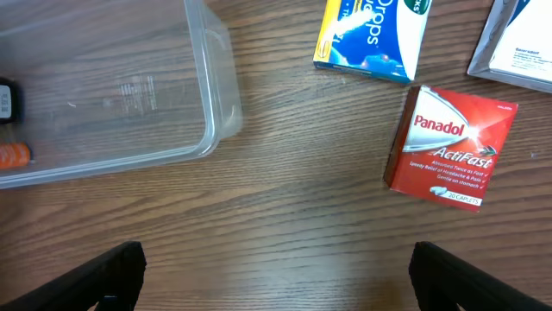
Q1. Suppose the red box at column 454, row 125 moved straight down the image without any sideways drift. Would it end up in the left half of the frame?
A1. No

Q2. For someone being photographed and looking back at this camera, is the red box at column 454, row 125 on their right or left?
A2. Left

